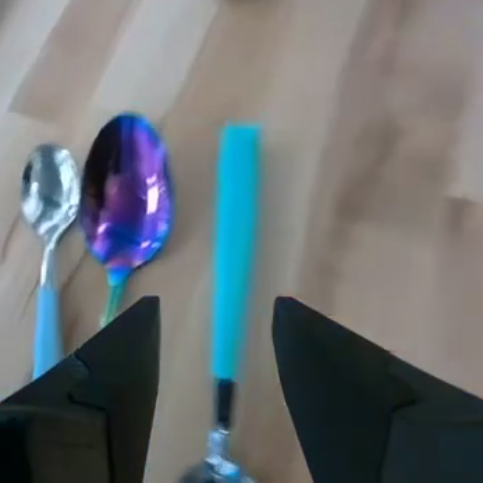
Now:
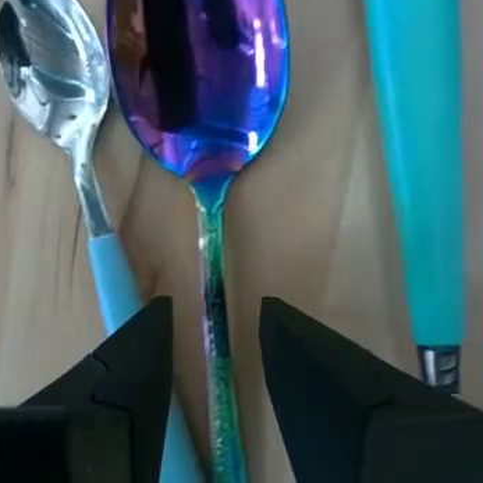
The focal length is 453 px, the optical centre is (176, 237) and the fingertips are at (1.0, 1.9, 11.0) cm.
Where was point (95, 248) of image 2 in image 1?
[42, 298]
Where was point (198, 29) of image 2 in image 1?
[125, 180]
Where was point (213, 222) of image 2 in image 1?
[114, 294]
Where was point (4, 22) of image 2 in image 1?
[30, 164]
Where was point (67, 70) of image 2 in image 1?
[55, 193]
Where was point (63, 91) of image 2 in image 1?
[50, 204]
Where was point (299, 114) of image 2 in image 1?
[176, 244]
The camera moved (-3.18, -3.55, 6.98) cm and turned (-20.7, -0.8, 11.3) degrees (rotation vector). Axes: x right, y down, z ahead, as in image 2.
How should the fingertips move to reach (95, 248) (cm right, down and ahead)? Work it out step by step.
In image 1: (42, 298)
Lens distortion: small
Without the rotation = (42, 298) rotated by (20.7, 0.8, -11.3) degrees = (46, 158)
Disparity in y = 158 − 248 = -90 px
Pixels from centre = 158 − 237 = -79 px
Depth = (focal length × move down − pixels from centre × move ahead) / disparity = (453 × (-3.55) − (-79) × 6.98) / (-90) = (-1608.15 − (-551.42)) / (-90) = -1056.73 / (-90) = 11.7 cm
Right of the camera = (x − centre x) × depth / focal length = (95 − 176) × 11.7 / 453 = -2.1 cm
Down from the camera = (y − centre y) × depth / focal length = (248 − 237) × 11.7 / 453 = 0.3 cm
Offset = (right, down, depth) − fingertips = (-2.1, 0.3, 11.7) − (1.0, 1.9, 11.0) = (-3.1, -1.6, 0.7) cm
Between the fingers? maybe
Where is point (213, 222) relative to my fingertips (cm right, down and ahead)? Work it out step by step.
In image 1: (114, 294)
Lens distortion: small
Without the rotation = (114, 294) rotated by (20.7, 0.8, -11.3) degrees = (116, 140)
Disparity in x = 116 − 213 = -97 px
Pixels from centre = 116 − 176 = -60 px
Depth = (focal length × move right − pixels from centre × move ahead) / disparity = (453 × (-3.18) − (-60) × 6.98) / (-97) = (-1440.54 − (-418.8)) / (-97) = -1021.74 / (-97) = 10.5 cm
Right of the camera = (x − centre x) × depth / focal length = (213 − 176) × 10.5 / 453 = 0.9 cm
Down from the camera = (y − centre y) × depth / focal length = (222 − 237) × 10.5 / 453 = -0.3 cm
Offset = (right, down, depth) − fingertips = (0.9, -0.3, 10.5) − (1.0, 1.9, 11.0) = (-0.1, -2.2, -0.5) cm
Between the fingers? no
